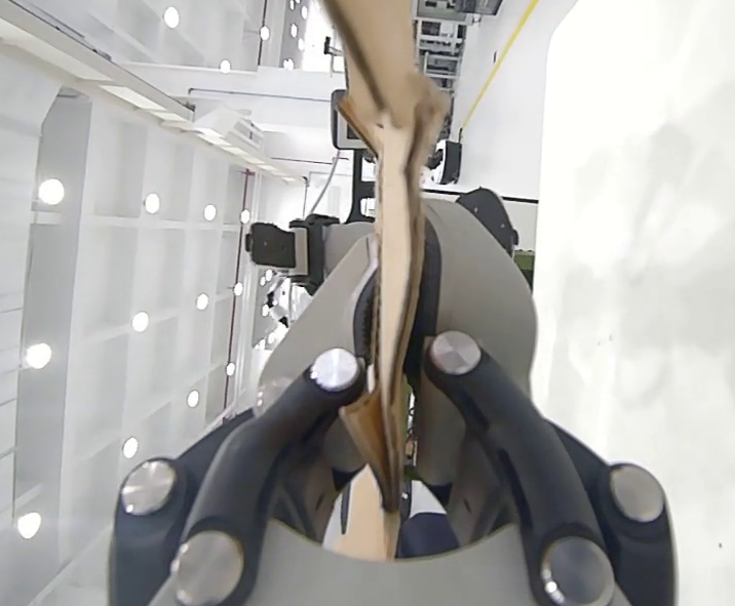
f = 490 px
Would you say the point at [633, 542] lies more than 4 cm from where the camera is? yes
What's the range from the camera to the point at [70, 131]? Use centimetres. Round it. about 495 cm
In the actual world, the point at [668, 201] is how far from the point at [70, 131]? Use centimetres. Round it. about 591 cm
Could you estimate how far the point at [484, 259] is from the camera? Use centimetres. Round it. about 11 cm
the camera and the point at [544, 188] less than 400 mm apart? no
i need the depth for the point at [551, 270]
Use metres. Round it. about 0.54 m
